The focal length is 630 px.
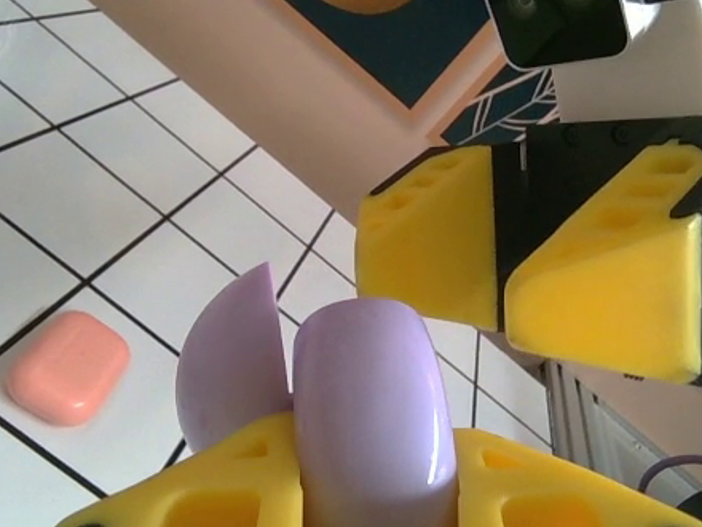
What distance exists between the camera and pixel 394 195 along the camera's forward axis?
179 mm

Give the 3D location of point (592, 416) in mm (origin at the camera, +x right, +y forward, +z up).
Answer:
(271, 706, -170)

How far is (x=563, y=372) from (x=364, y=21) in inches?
18.01

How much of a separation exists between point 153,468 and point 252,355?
0.268 metres

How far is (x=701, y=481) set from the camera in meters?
0.766

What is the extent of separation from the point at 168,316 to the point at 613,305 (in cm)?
32.7

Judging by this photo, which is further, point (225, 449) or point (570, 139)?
point (570, 139)

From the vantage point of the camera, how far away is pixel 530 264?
0.123 meters

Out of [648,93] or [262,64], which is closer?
[648,93]

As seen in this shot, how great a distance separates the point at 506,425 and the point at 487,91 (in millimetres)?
328

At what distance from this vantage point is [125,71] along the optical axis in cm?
56.1

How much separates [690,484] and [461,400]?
15.51 inches

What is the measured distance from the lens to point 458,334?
2.093ft

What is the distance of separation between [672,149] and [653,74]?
3.8cm

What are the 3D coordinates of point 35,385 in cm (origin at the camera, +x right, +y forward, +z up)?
(-14.4, 29.6, -5.5)

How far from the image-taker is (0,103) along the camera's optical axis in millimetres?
429

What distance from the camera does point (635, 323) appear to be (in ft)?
0.391

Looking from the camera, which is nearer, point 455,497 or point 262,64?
point 455,497

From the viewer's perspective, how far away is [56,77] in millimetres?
489

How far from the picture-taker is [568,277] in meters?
0.118

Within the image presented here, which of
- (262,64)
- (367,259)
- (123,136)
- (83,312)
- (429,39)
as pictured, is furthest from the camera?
(262,64)

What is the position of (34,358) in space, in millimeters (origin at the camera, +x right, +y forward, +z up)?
(-148, 301, -44)

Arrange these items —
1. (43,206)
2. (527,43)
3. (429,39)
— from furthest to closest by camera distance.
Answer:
(429,39)
(43,206)
(527,43)
